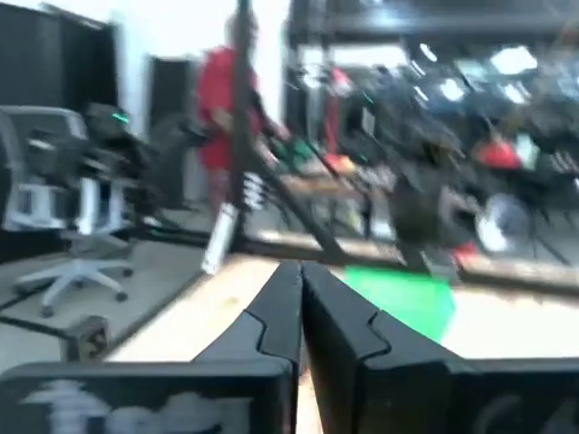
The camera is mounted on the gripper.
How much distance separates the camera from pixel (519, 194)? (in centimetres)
339 centimetres
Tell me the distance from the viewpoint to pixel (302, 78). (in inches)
125 inches
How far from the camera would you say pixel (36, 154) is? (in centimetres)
69 centimetres
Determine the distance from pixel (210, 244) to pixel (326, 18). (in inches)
117 inches
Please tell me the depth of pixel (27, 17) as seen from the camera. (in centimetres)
241 centimetres
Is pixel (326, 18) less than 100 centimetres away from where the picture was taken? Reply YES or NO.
NO
